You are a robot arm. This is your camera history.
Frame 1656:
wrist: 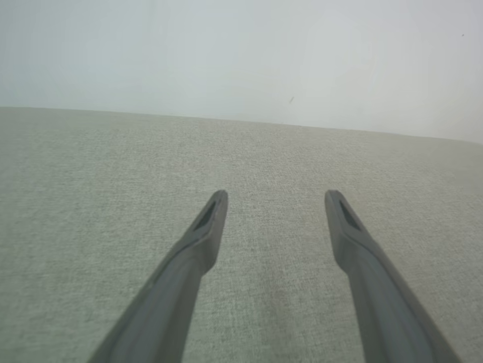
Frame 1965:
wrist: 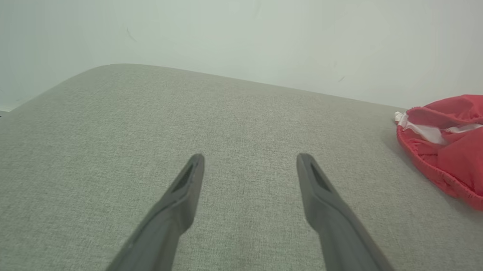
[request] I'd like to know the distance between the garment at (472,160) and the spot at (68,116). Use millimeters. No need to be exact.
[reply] 470mm.
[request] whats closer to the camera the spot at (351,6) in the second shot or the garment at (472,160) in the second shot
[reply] The garment at (472,160) in the second shot.
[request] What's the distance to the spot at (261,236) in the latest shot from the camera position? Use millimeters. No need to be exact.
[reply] 189mm.
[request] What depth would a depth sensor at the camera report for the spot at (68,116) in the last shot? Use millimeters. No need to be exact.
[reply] 289mm.
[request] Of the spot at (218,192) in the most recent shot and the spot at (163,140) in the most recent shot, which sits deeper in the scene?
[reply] The spot at (163,140) in the most recent shot.
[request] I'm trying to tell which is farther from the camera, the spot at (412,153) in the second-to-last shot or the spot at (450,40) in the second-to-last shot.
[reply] The spot at (450,40) in the second-to-last shot.
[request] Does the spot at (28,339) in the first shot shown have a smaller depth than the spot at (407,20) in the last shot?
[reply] Yes.
